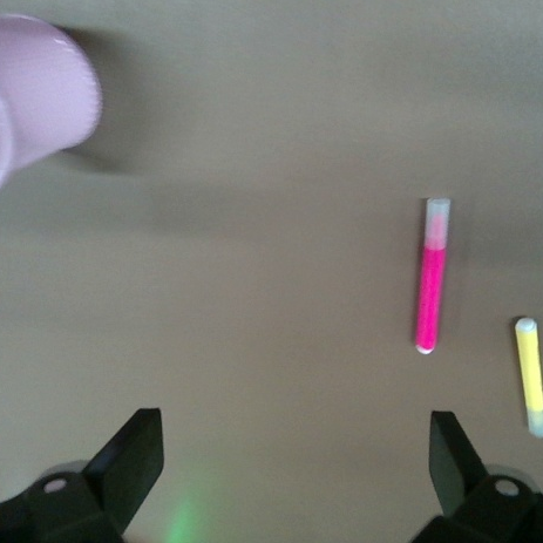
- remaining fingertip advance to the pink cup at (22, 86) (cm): 7.4
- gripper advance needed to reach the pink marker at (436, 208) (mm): 159
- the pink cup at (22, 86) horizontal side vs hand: left
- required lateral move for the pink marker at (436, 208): right
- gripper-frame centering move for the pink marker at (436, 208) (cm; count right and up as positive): 8.8, 8.9
